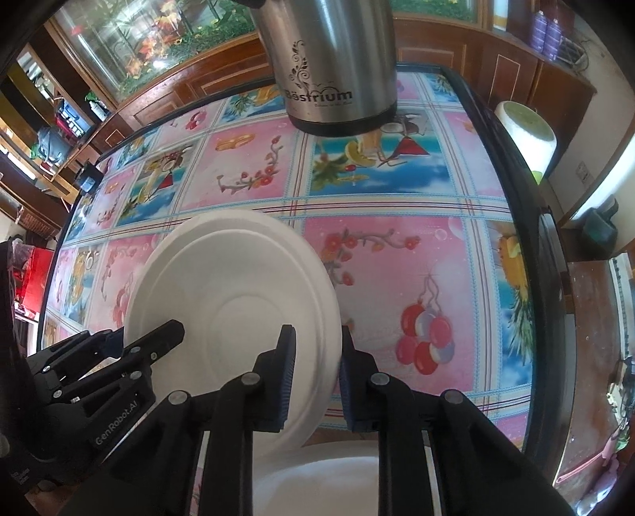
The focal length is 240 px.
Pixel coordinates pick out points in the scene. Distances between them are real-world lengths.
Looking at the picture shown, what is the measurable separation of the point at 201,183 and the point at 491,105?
1.16m

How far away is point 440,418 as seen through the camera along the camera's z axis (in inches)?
2.45

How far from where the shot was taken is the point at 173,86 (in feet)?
2.45

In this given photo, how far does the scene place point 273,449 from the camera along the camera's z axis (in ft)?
0.29

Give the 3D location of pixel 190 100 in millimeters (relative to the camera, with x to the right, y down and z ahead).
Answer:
(-591, -798, 846)

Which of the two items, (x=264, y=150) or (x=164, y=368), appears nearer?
(x=164, y=368)

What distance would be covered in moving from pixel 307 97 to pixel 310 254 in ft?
0.51

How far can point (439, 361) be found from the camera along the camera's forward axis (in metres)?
0.13

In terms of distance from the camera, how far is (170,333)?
14.0cm

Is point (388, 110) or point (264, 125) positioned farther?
point (264, 125)

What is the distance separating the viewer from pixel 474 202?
161mm

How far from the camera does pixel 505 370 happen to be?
11.5 centimetres

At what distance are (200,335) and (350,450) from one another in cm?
13.1

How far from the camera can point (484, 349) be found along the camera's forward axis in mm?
125

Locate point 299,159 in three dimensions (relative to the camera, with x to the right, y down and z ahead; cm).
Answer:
(-1.5, -10.3, 21.3)

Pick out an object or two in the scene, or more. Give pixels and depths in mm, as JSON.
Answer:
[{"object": "table", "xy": [397, 206], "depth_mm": 174}]

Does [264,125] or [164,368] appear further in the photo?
[264,125]

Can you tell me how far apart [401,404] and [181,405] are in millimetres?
71
